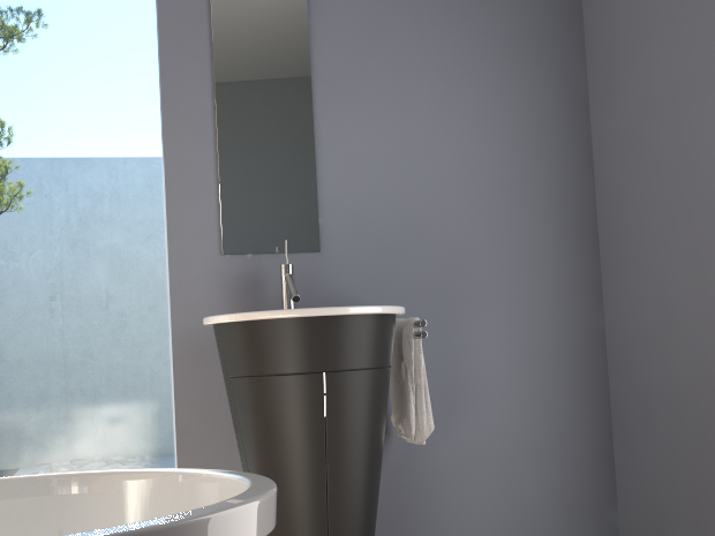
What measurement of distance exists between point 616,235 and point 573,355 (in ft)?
1.63

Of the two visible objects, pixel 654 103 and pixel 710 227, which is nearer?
pixel 710 227

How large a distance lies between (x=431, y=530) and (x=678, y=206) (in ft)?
4.84

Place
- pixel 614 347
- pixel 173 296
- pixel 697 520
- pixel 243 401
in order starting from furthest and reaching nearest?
pixel 614 347 → pixel 173 296 → pixel 697 520 → pixel 243 401

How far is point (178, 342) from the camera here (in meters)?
3.61

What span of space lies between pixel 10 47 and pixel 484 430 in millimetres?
2204

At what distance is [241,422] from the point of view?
314 cm

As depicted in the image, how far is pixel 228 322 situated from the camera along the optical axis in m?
3.09

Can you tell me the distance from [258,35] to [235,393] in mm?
1384

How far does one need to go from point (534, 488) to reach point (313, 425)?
1.21 metres

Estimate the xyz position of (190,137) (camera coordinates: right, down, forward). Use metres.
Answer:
(-0.59, -0.46, 3.69)

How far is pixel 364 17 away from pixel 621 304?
146 centimetres

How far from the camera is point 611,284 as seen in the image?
392 cm

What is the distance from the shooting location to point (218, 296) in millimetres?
3657

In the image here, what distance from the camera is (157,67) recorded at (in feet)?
12.5

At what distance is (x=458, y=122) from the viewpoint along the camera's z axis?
3.92 m

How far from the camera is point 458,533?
12.4 feet

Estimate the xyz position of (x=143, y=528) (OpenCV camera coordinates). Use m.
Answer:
(-0.26, 0.32, 1.27)

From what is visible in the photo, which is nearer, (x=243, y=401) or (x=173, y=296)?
(x=243, y=401)

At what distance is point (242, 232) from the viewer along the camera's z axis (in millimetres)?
3686

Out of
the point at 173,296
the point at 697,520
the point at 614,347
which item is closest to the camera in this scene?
the point at 697,520

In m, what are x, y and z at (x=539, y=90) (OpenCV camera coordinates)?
(0.72, -0.70, 4.01)
